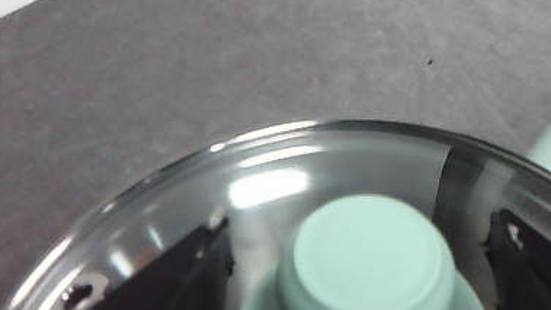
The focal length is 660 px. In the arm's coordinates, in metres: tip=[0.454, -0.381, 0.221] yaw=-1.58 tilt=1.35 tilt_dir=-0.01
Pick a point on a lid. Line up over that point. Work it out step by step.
Lid: pixel (268, 176)
Where the gripper would land: (366, 233)
Offset right in the picture ~ -0.028 m
Offset up in the picture ~ 0.054 m
Picture right, in the arm's axes = (cos(yaw), sin(yaw)) = (cos(-1.58), sin(-1.58)) = (-0.009, -1.000)
Picture up, in the arm's axes = (-sin(yaw), cos(yaw)) = (1.000, -0.009)
Move = offset right * picture right + offset up * picture up = -0.028 * (-0.009, -1.000) + 0.054 * (1.000, -0.009) = (0.054, 0.028) m
Target = tip + move = (0.454, -0.381) + (0.054, 0.028) = (0.508, -0.353) m
Length of the move = sqrt(0.054**2 + 0.028**2) = 0.061 m
Lined up to begin with (within 0.02 m)? 0.061 >= 0.02, so no
